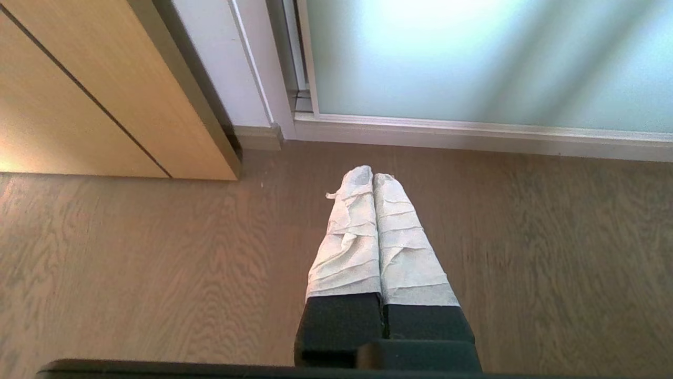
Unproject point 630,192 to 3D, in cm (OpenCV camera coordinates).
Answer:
(68.2, -0.2, 79.6)

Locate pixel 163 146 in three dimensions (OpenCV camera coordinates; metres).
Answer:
(-0.338, -0.091, 0.662)

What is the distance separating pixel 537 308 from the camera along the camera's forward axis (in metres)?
0.689

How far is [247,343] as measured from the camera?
2.192ft

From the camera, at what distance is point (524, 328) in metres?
0.672

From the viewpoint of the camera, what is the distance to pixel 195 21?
1.746 ft

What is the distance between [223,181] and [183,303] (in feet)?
0.934

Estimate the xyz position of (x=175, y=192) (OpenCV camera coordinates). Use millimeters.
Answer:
(-387, -1, 811)

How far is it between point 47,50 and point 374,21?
1.535 ft

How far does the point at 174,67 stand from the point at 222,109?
0.846 ft

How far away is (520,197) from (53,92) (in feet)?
3.027

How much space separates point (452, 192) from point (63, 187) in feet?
3.067

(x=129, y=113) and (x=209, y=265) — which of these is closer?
(x=129, y=113)

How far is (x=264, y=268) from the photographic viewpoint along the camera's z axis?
2.395 ft

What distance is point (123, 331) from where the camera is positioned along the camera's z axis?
684 millimetres

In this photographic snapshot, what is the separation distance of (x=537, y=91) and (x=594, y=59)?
10.3 cm

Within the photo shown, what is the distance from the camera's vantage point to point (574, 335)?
0.666m

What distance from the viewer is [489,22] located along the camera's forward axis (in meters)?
0.548

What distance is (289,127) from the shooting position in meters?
0.825

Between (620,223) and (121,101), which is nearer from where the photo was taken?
(121,101)

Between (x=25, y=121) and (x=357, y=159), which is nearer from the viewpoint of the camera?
(x=25, y=121)
